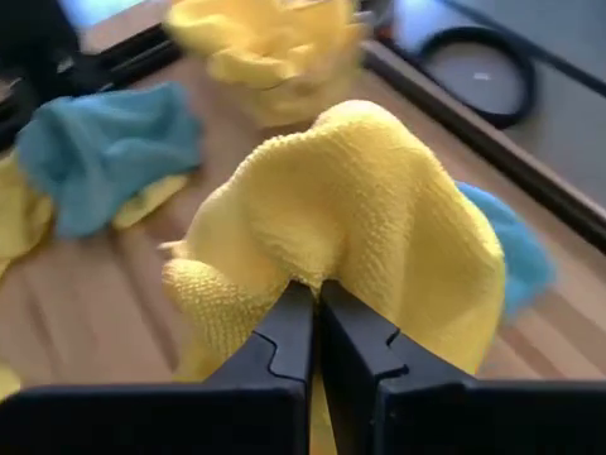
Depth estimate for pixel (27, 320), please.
The depth is 16.3 inches.
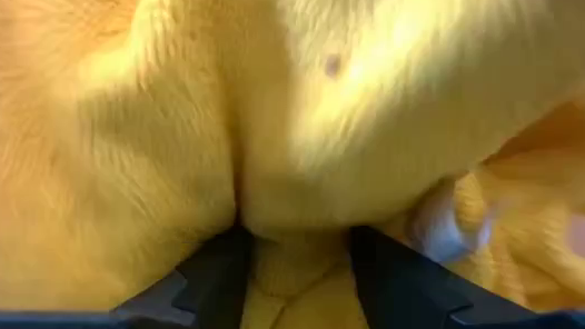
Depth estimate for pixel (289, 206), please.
The depth is 3.3 inches.
